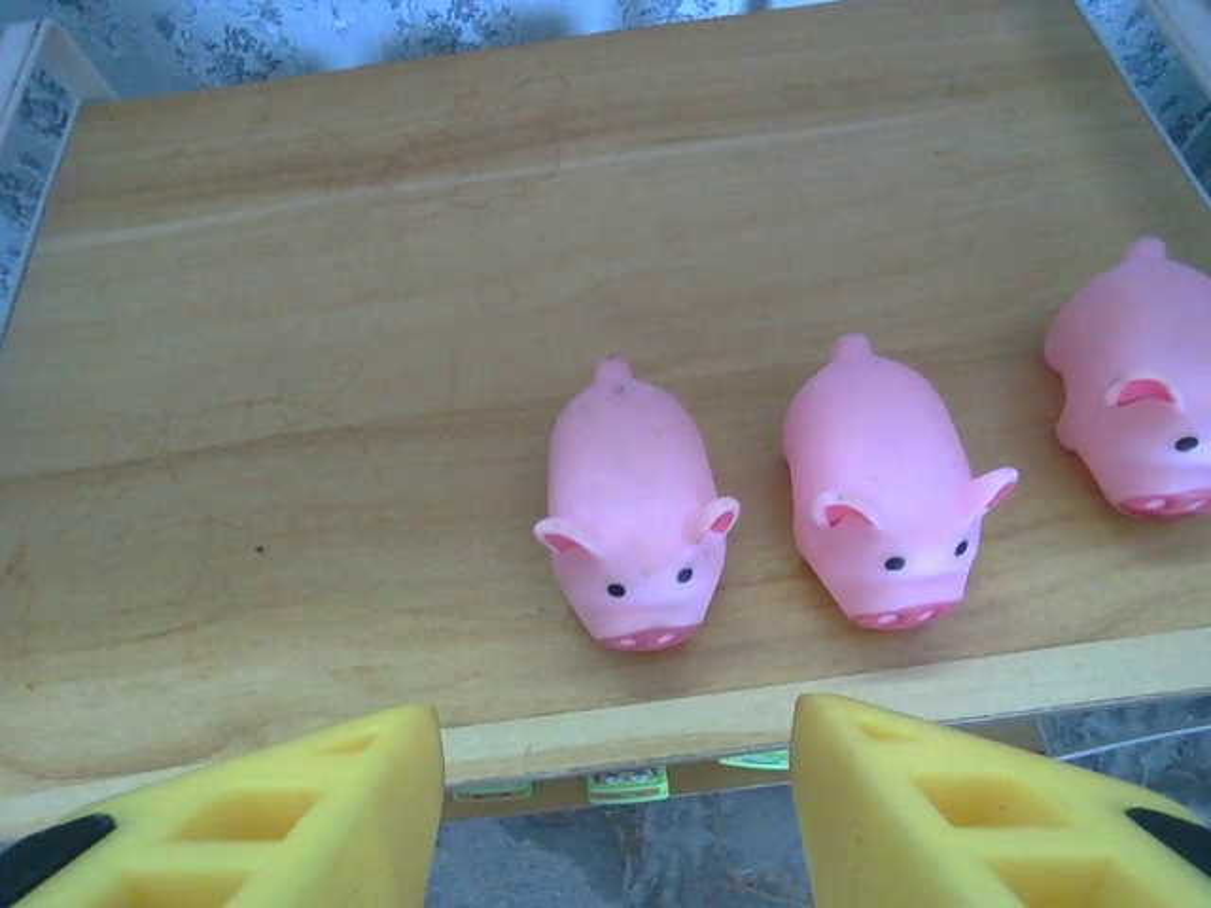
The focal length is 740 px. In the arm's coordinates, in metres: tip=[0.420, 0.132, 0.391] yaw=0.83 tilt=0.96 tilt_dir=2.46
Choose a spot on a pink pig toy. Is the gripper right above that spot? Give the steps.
Pink pig toy: at (636, 528)
Spot straight below the gripper: (635, 769)
Error right in the image ≈ 0.003 m
Error up in the image ≈ 0.032 m
Image right, in the arm's axes = (cos(yaw), sin(yaw)) = (cos(0.83), sin(0.83)) = (0.675, 0.738)
Image up, in the arm's axes = (-sin(yaw), cos(yaw)) = (-0.738, 0.675)
Move = error right × image right + error up × image up = 0.003 × (0.675, 0.738) + 0.032 × (-0.738, 0.675) = (-0.022, 0.024) m
New position = tip + move = (0.420, 0.132) + (-0.022, 0.024) = (0.398, 0.156) m
Distance to move = √((-0.022)² + 0.024²) = 0.033 m
Lined up (within 0.02 m)? 0.033 ≥ 0.02, so no
